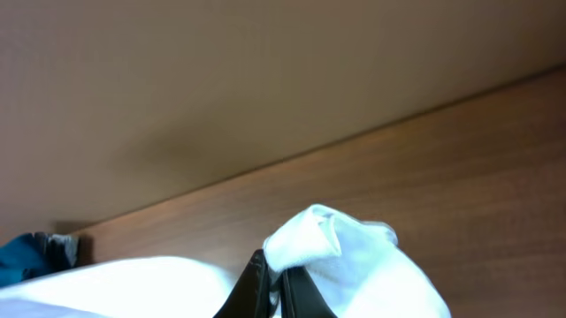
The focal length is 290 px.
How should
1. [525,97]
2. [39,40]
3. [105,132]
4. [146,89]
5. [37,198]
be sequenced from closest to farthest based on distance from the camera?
[39,40] < [146,89] < [105,132] < [525,97] < [37,198]

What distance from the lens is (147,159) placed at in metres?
0.50

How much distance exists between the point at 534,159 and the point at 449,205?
0.444 ft

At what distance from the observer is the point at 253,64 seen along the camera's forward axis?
343mm

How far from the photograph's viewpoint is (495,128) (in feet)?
1.50

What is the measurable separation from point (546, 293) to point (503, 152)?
196 mm

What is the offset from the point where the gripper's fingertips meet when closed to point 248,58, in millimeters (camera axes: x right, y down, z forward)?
(-37, -151, 239)

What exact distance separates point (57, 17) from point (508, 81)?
1.986 feet

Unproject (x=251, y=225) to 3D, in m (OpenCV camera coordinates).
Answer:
(-0.055, 0.129, 0.547)

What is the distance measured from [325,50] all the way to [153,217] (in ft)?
1.76

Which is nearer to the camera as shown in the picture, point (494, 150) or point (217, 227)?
point (494, 150)

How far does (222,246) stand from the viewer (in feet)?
1.81

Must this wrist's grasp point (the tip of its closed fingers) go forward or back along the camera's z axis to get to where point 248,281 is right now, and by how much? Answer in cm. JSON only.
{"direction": "back", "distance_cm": 2.5}

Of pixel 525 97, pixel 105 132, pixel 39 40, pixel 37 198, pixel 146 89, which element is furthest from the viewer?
pixel 37 198

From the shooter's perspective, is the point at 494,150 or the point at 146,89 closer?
the point at 146,89

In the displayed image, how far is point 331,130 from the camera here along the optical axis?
19.80 inches

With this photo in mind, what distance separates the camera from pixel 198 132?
449 millimetres

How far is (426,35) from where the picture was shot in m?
0.34

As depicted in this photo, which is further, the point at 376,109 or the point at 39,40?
the point at 376,109

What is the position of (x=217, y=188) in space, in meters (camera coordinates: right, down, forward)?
(-0.134, 0.066, 0.620)

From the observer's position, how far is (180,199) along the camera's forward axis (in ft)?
2.12

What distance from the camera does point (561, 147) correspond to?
0.41 metres

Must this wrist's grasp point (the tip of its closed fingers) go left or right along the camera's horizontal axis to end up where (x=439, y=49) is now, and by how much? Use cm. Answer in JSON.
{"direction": "right", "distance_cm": 20.5}

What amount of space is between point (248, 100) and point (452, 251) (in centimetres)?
35.8

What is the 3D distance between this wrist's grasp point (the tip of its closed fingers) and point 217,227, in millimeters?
507

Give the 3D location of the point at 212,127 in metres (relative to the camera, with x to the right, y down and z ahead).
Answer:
(-0.105, -0.047, 0.445)

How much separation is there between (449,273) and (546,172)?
0.20 metres
